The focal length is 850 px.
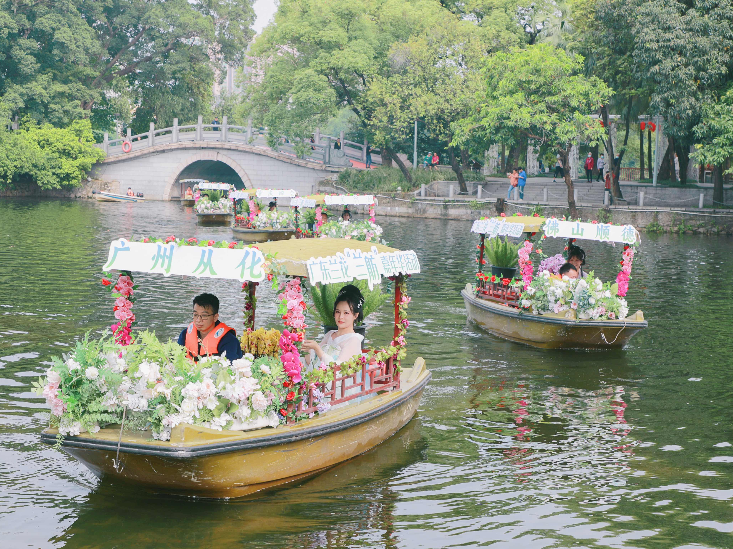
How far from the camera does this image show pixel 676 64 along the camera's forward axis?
3041 centimetres

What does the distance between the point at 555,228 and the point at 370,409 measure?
6.65 m

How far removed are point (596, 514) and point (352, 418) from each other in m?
2.33

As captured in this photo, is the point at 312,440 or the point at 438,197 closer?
the point at 312,440

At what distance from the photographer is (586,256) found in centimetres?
2619

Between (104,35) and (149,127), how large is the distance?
7.12 m

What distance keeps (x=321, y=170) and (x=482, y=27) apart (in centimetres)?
1329

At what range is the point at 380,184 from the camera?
45529 mm

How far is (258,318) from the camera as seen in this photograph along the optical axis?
1541 cm

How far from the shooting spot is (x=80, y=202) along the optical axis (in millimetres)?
47541

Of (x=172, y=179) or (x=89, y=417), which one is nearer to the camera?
(x=89, y=417)

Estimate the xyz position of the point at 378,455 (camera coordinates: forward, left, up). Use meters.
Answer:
(8.67, -0.12, -1.86)

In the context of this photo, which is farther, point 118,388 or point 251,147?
point 251,147

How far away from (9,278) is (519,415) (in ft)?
42.7

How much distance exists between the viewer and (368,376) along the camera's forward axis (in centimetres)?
888

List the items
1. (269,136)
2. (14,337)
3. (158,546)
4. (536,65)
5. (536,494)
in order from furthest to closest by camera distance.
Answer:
1. (269,136)
2. (536,65)
3. (14,337)
4. (536,494)
5. (158,546)

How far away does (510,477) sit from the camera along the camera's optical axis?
319 inches

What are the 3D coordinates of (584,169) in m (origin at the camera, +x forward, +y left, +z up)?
(53.40, -13.72, 6.60)

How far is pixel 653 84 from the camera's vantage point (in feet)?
106

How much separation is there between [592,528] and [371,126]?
40.7m

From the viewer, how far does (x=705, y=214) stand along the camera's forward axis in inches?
1325

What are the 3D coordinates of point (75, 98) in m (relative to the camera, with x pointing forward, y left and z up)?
(51.76, 17.75, 10.72)

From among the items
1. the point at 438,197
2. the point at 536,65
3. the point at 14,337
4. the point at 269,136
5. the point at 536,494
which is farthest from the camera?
the point at 269,136
